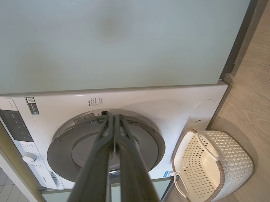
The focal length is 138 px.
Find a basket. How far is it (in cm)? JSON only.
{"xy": [231, 165], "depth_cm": 39.1}
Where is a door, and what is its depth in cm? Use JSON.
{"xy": [63, 151], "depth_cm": 50.3}
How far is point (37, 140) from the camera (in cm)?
51.9
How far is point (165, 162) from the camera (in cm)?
69.8
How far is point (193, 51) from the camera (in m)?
0.396
